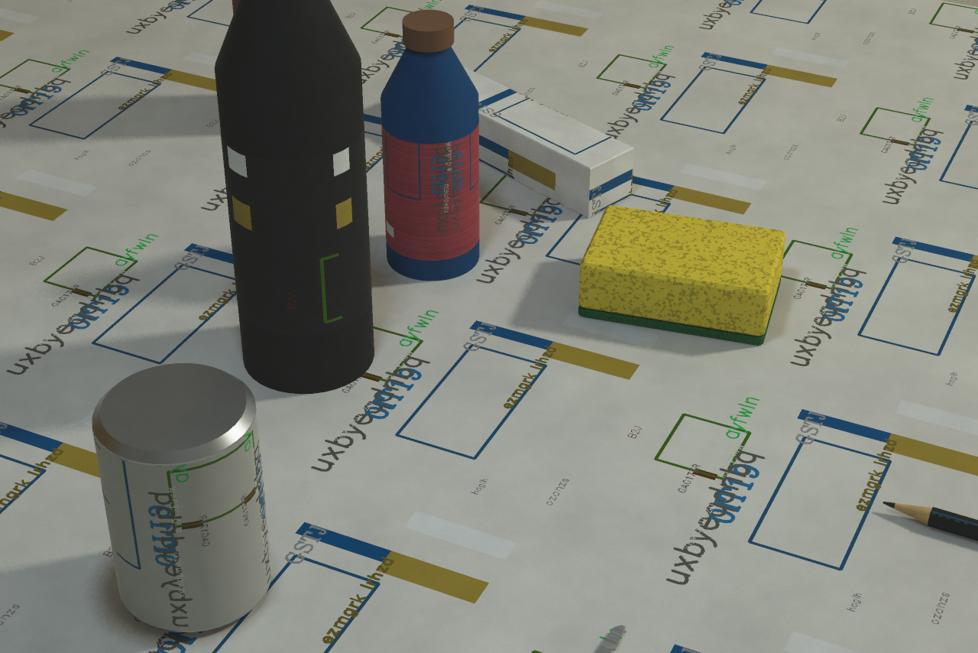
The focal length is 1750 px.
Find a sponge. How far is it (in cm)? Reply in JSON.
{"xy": [681, 274], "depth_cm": 101.5}
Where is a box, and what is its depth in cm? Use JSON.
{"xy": [551, 150], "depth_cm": 114.0}
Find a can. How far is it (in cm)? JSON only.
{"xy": [184, 495], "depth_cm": 77.6}
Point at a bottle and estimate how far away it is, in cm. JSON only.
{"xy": [430, 154], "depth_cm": 102.8}
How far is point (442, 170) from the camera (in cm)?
103.5
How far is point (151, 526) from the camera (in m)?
0.787
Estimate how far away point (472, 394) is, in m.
0.983
